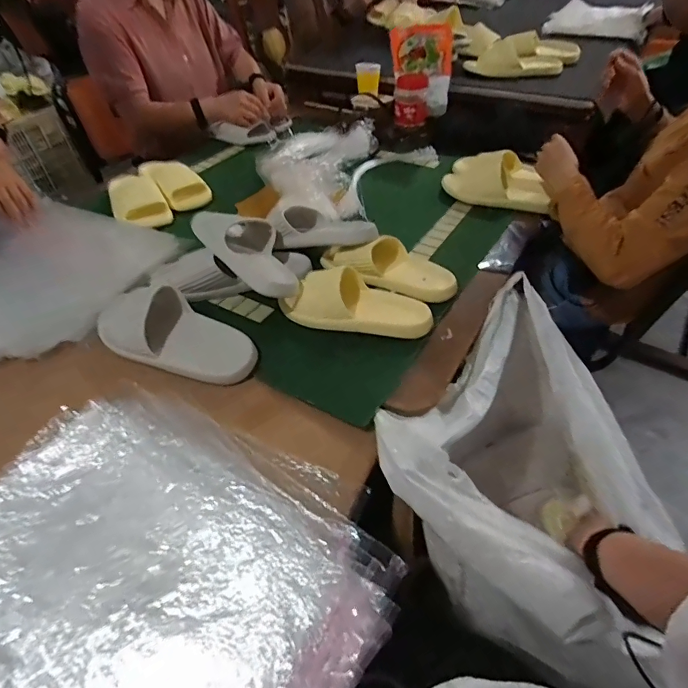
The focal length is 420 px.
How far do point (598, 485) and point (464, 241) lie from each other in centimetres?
45.5

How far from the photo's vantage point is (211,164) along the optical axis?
1.187 m

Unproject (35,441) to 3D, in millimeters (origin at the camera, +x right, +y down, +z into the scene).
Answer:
(-368, 117, 504)

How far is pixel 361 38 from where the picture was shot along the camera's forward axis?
1.826 meters

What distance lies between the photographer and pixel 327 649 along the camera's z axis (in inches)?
13.88

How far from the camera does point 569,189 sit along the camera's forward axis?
0.806 meters

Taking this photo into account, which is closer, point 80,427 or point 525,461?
point 80,427

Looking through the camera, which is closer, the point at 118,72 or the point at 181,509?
the point at 181,509

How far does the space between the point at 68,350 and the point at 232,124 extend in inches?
33.41

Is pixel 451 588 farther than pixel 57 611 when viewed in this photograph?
Yes

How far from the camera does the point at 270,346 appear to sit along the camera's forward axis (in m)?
0.652

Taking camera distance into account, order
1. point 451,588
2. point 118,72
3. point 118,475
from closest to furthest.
1. point 118,475
2. point 451,588
3. point 118,72

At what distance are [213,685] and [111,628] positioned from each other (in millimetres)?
107

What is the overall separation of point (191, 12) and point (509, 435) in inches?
60.71

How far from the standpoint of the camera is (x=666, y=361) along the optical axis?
1.521 m

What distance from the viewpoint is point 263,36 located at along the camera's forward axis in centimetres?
228.6

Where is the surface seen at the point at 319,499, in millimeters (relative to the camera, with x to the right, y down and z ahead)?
(-28, 173, 472)

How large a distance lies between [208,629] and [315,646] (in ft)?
0.314

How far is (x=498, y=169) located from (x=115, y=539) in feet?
3.089

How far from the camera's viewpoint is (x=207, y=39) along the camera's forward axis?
1377 millimetres

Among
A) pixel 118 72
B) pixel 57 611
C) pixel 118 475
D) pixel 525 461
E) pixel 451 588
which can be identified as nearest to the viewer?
pixel 57 611

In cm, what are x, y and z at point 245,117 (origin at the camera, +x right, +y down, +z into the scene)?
(-28.0, -64.0, 119.5)

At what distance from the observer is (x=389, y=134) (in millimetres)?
1209
